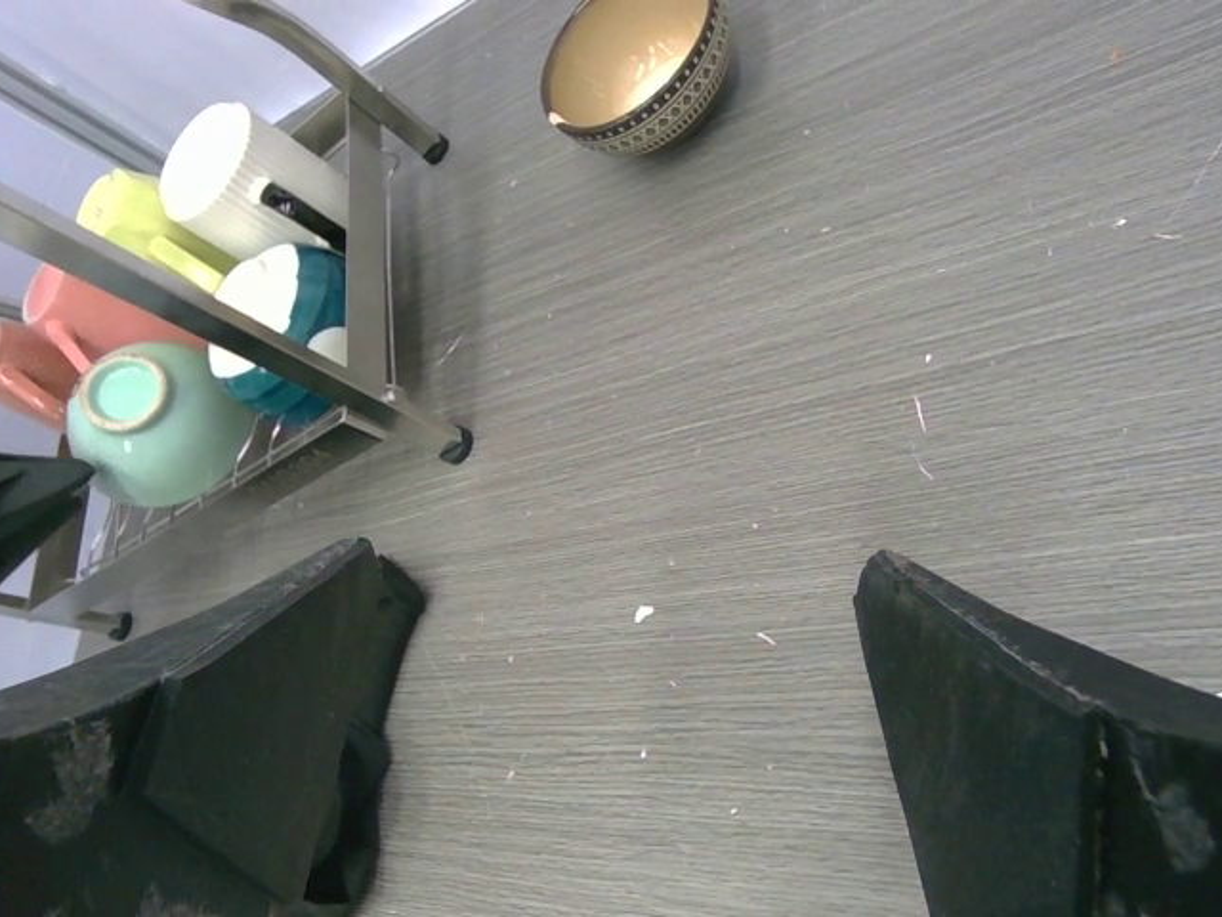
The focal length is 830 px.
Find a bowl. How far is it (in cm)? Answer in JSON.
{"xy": [631, 86], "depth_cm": 42.8}
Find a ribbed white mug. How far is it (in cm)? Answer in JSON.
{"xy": [237, 161], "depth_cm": 48.7}
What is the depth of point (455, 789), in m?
0.420
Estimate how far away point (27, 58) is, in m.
0.787
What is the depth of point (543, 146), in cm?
54.8
